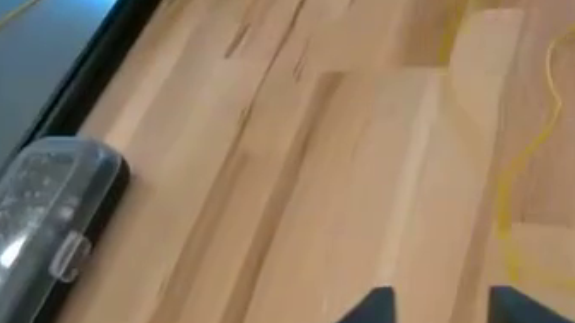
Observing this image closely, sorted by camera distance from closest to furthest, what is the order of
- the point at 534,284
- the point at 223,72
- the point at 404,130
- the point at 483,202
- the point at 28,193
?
1. the point at 534,284
2. the point at 483,202
3. the point at 404,130
4. the point at 28,193
5. the point at 223,72

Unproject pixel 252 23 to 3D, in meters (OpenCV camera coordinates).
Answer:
(-0.025, -0.109, 0.466)

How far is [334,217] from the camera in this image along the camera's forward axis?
31.5 cm

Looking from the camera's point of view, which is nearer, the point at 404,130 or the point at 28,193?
the point at 404,130

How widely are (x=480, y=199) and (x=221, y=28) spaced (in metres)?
0.277

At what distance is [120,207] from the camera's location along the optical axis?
0.389 meters

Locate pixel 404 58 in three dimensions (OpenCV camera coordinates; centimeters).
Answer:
(7.9, -6.9, 37.3)

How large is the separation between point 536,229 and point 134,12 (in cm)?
39.5

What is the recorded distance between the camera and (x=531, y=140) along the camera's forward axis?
0.292 m

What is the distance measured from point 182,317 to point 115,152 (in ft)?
0.442

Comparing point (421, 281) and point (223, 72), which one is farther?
point (223, 72)

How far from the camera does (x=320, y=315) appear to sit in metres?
0.281

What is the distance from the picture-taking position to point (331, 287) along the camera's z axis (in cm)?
28.8

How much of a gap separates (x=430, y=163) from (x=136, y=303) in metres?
0.189

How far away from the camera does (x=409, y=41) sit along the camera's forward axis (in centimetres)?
38.1

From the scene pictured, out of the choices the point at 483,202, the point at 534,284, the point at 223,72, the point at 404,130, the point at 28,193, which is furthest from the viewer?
the point at 223,72

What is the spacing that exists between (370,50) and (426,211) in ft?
0.472

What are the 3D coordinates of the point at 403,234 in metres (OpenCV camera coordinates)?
(0.062, 0.039, 0.290)

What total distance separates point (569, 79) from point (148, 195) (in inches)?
10.85

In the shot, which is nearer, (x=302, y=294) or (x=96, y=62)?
(x=302, y=294)

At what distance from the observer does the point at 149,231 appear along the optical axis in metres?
0.365

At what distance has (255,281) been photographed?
1.017ft

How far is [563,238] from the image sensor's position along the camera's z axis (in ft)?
0.824
